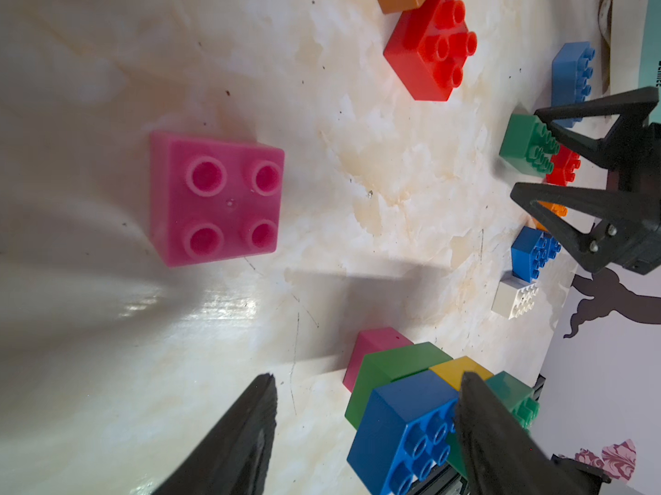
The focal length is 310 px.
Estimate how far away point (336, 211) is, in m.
0.137
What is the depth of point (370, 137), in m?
0.139
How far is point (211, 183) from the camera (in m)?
0.077
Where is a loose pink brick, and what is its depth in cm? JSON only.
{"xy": [213, 198], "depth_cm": 8.0}
